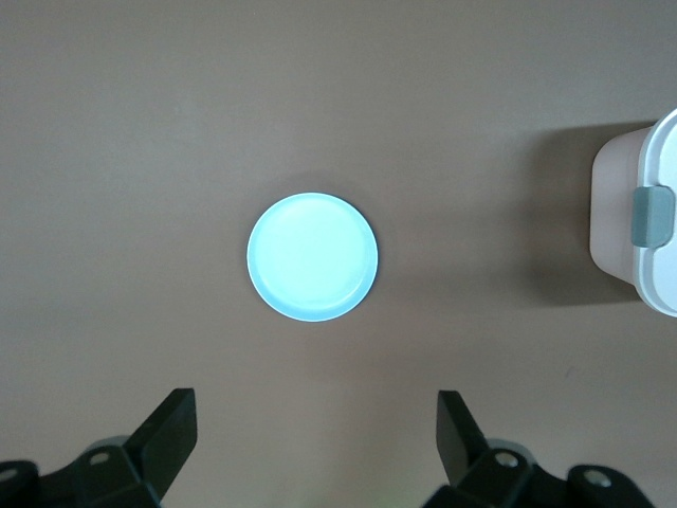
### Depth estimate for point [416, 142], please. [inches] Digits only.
22

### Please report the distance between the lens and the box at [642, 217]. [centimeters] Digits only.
44

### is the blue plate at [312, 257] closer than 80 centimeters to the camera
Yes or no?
Yes

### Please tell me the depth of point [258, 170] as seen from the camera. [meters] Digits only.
0.58

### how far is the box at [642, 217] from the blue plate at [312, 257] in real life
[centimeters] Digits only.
40

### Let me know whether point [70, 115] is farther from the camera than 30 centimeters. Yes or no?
Yes

